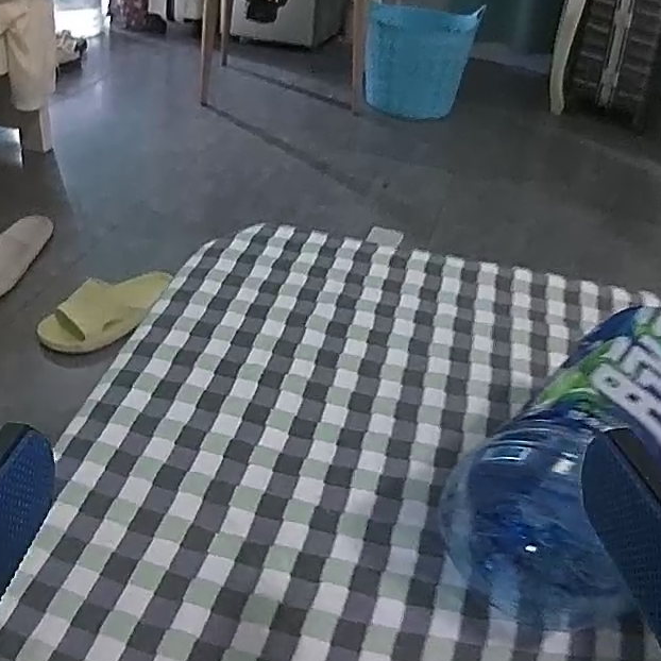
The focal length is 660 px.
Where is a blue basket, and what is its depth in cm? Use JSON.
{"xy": [420, 49], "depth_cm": 181.2}
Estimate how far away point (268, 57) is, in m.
2.338
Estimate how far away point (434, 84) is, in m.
1.890
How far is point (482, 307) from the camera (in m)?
0.320
